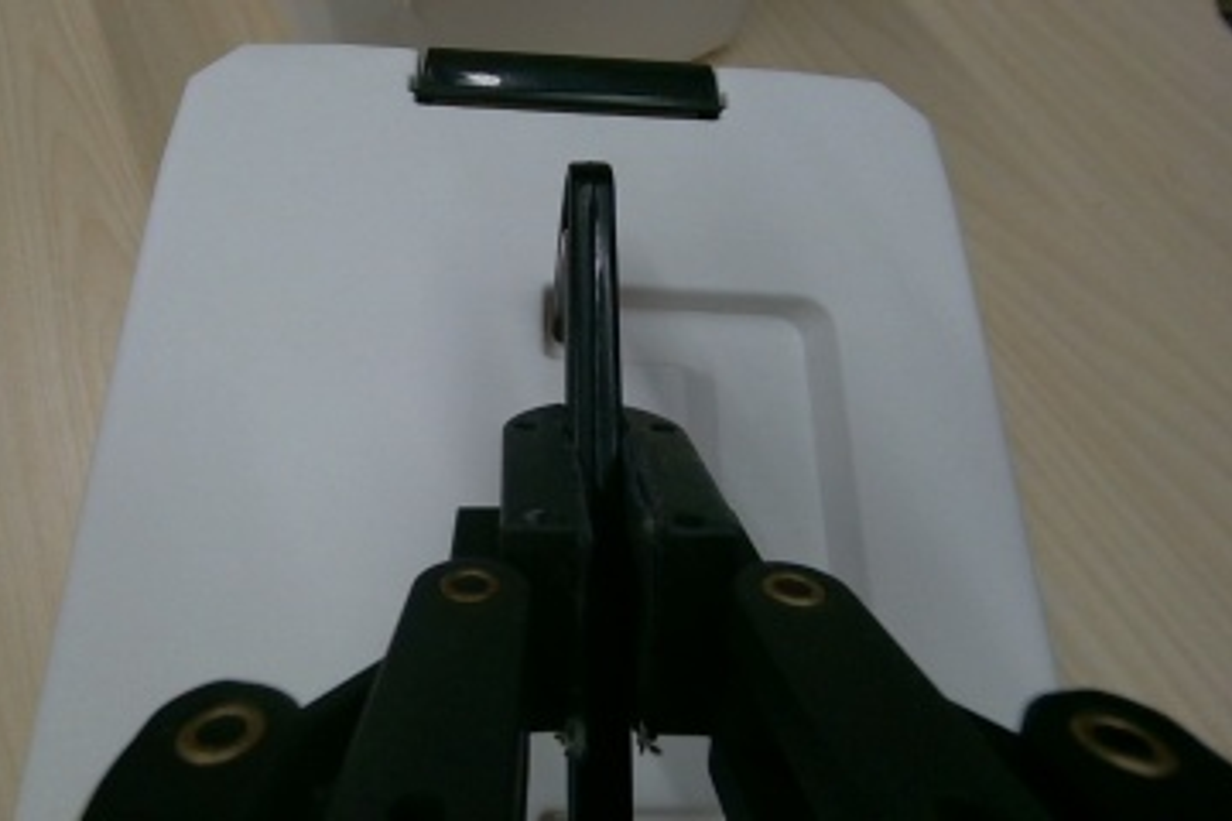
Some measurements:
Tip to tip, the black latch measures about 67 mm.
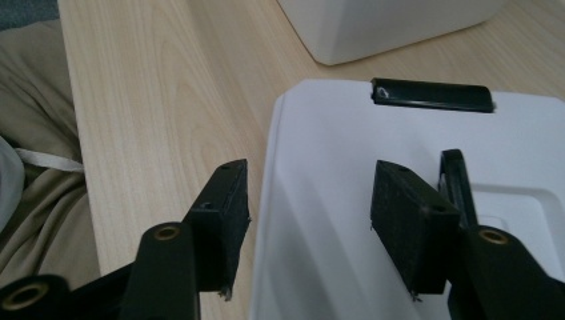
Tip to tip, the black handle measures about 68 mm.
